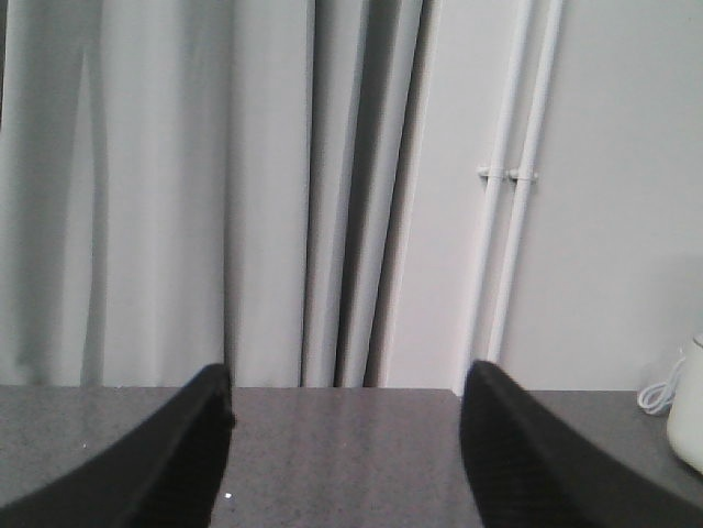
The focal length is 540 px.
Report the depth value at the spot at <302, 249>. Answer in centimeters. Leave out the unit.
75.4
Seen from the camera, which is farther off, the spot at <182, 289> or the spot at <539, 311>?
spot at <539, 311>
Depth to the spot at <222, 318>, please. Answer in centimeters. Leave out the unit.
76.6
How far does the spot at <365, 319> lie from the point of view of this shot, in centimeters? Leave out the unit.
81.2
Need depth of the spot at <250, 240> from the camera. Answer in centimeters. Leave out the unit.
76.1
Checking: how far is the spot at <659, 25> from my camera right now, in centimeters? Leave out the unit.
80.7
